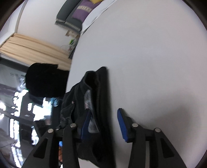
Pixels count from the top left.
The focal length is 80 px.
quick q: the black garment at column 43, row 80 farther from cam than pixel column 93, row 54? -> yes
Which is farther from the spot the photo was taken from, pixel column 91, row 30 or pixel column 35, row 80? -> pixel column 35, row 80
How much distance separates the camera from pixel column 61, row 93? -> 114.7 cm
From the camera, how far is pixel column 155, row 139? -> 5.2 cm
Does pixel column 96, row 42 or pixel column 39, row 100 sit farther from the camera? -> pixel column 39, row 100
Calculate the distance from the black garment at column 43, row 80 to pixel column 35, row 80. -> 16.3 cm
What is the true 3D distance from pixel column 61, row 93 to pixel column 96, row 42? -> 106.4 cm
